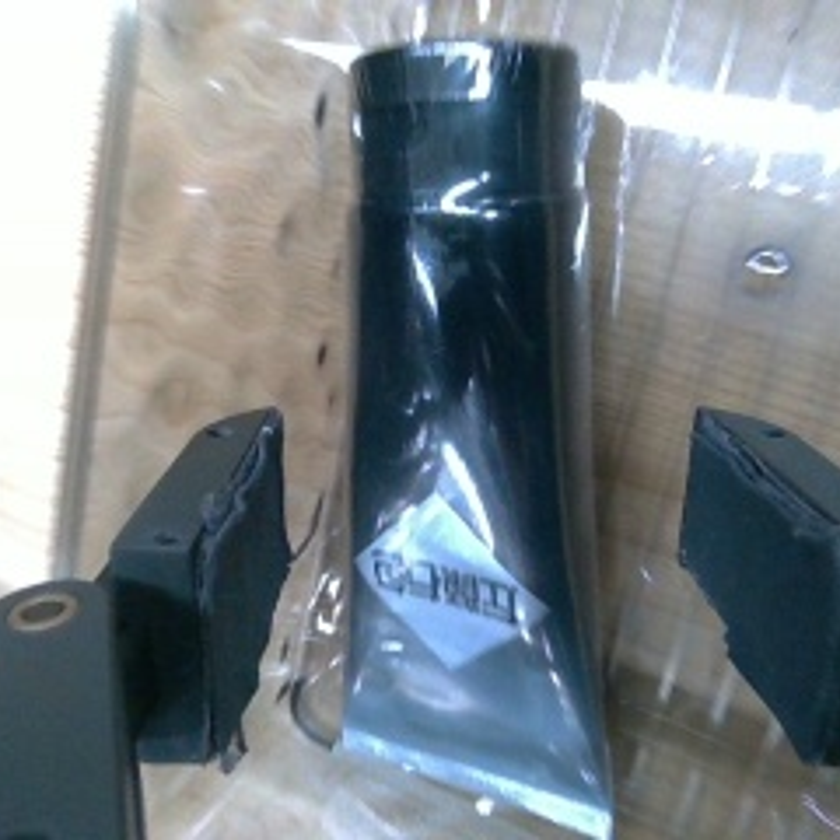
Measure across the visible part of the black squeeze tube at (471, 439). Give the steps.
Actual size ~ 4.1 cm
Endpoints: (351, 439), (586, 439)
Size in pixels = 586 - 351 = 235 px
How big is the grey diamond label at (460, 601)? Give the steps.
Actual size ~ 2.8 cm
Endpoints: (392, 527), (500, 643)
Size in pixels = sqrt((500 - 392)**2 + (643 - 527)**2) = 158 px
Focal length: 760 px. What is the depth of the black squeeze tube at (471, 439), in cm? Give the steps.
Depth = focal length * actual size / size in pixels = 760 * 4.1 / 235 = 13.3 cm
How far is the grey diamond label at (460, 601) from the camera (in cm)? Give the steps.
Depth = focal length * actual size / size in pixels = 760 * 2.8 / 158 = 13.5 cm
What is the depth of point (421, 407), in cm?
12.9
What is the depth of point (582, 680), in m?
0.137
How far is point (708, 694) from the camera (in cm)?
14.8
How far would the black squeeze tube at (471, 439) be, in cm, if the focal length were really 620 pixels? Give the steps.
Depth = focal length * actual size / size in pixels = 620 * 4.1 / 235 = 10.8 cm
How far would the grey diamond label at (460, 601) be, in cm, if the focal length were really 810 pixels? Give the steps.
Depth = focal length * actual size / size in pixels = 810 * 2.8 / 158 = 14.4 cm
